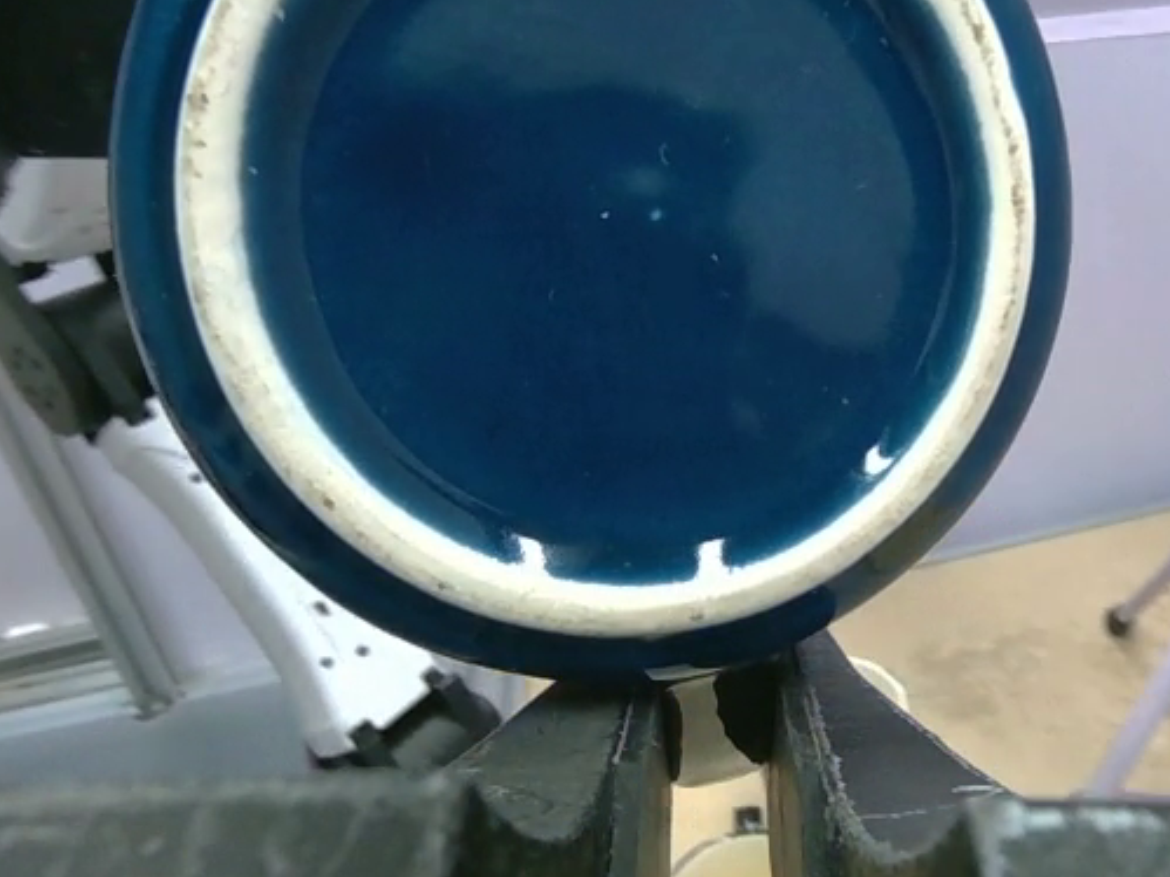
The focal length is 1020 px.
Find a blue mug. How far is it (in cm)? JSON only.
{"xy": [592, 216], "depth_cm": 9.6}
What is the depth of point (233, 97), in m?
0.082
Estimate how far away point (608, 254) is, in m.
0.097
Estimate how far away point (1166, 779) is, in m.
0.612
